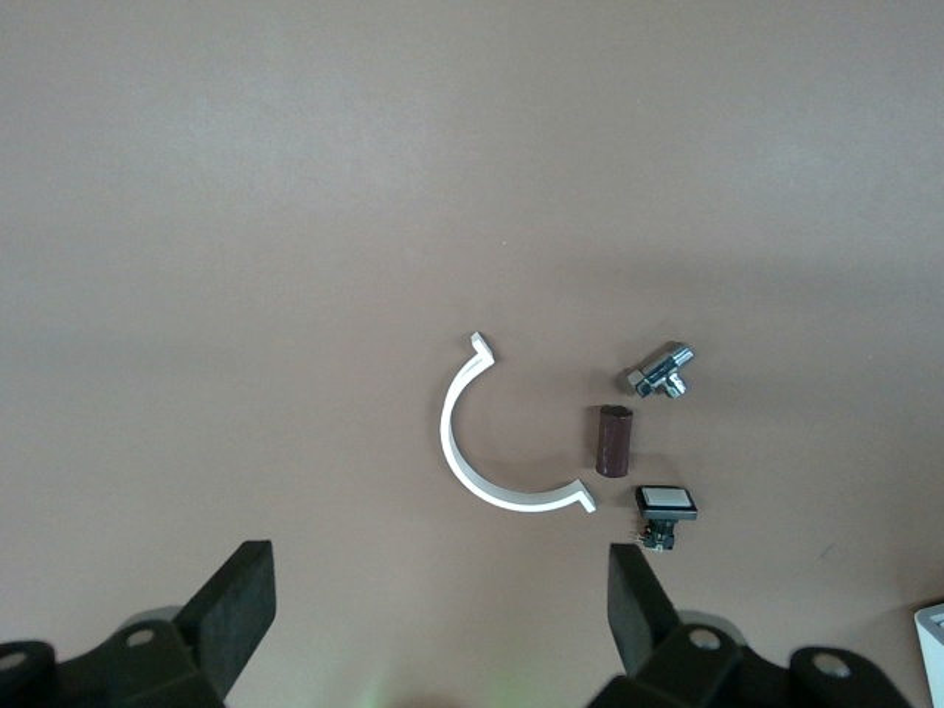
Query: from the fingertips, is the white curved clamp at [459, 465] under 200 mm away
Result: No.
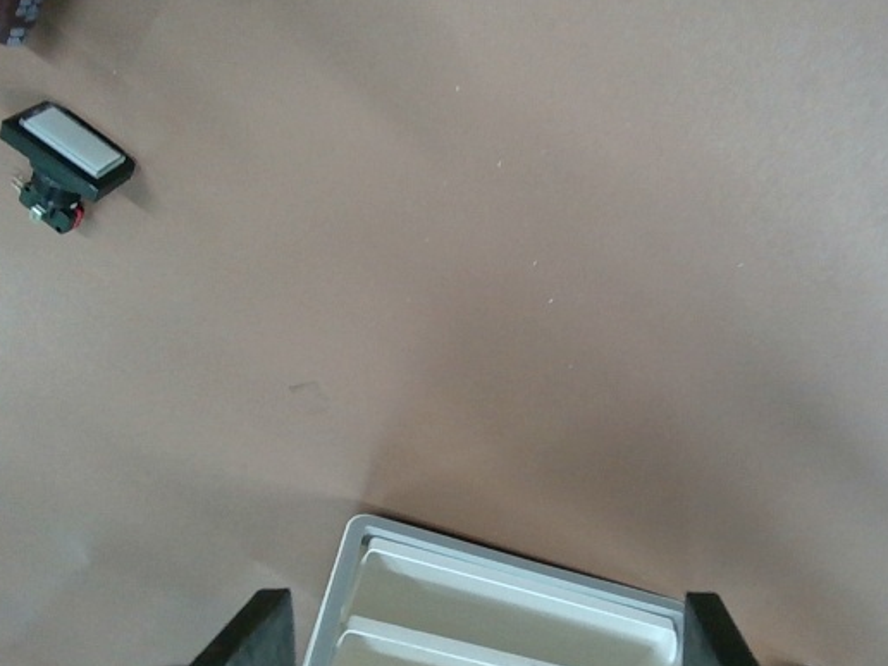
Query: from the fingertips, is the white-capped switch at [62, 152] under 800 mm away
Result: Yes.
